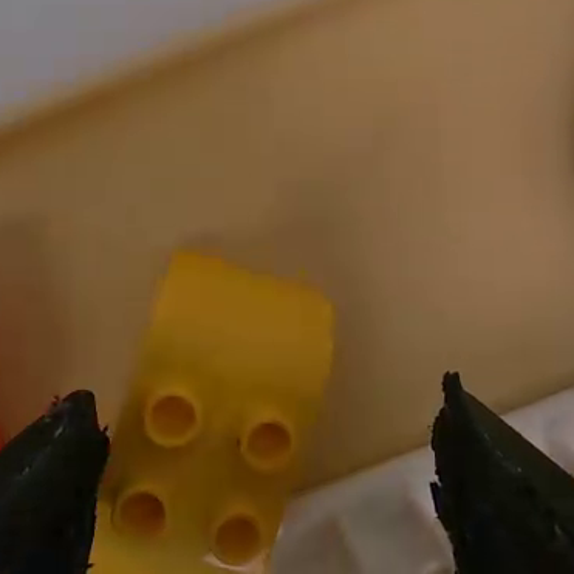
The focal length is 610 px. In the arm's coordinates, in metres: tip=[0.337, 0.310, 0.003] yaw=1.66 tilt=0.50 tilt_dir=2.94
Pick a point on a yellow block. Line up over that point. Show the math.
Yellow block: at (218, 359)
Spot straight below the gripper: (263, 423)
Gap right in the picture ≈ -0.007 m
Gap up in the picture ≈ 0.010 m
Picture right, in the arm's axes = (cos(yaw), sin(yaw)) = (cos(1.66), sin(1.66)) = (-0.089, 0.996)
Picture up, in the arm's axes = (-sin(yaw), cos(yaw)) = (-0.996, -0.089)
Move = gap right × picture right + gap up × picture up = -0.007 × (-0.089, 0.996) + 0.010 × (-0.996, -0.089) = (-0.009, -0.008) m
Target = tip + move = (0.337, 0.310) + (-0.009, -0.008) = (0.328, 0.302) m
Distance to move = √((-0.009)² + (-0.008)²) = 0.012 m
Lined up before the move (within 0.02 m)? 0.012 < 0.02, so yes
